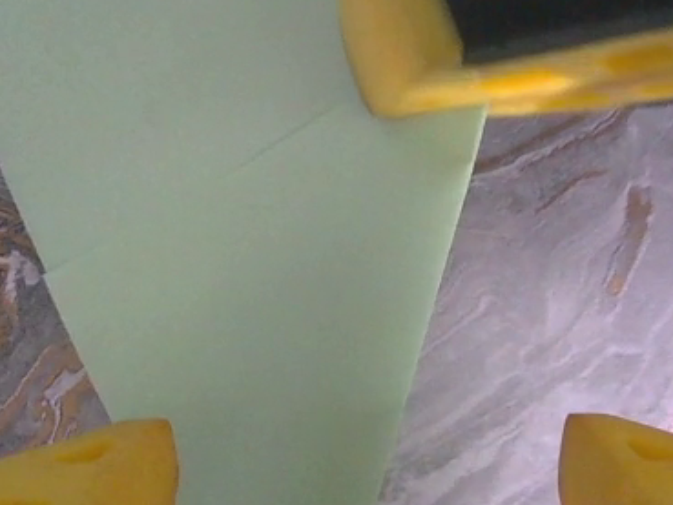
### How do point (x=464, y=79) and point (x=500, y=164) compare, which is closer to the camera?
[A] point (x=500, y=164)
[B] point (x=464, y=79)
B

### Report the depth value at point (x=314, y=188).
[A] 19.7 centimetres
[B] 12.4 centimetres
B

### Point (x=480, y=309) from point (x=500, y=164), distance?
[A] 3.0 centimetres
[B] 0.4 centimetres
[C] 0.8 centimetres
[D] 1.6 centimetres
A

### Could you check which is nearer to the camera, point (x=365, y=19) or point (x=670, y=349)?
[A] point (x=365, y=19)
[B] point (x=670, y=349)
A

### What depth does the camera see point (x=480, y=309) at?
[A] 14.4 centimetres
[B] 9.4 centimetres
A

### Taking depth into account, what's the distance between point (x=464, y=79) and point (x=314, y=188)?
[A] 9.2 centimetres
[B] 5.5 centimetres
B

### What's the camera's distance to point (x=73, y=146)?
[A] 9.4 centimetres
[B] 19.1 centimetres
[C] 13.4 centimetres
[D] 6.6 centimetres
C

